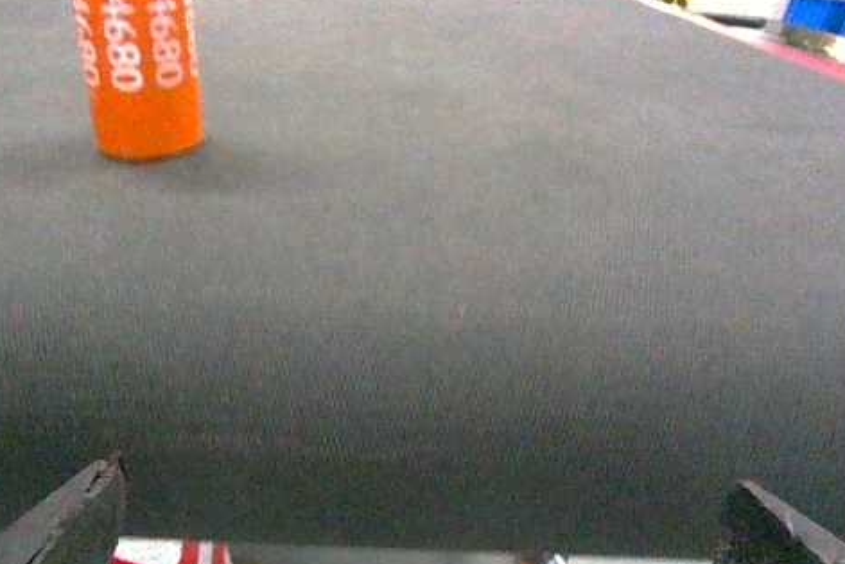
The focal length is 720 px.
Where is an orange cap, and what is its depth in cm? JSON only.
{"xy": [135, 44], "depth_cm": 27.6}
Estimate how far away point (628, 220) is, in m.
0.26
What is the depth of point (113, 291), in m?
0.22
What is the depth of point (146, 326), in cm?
20.4
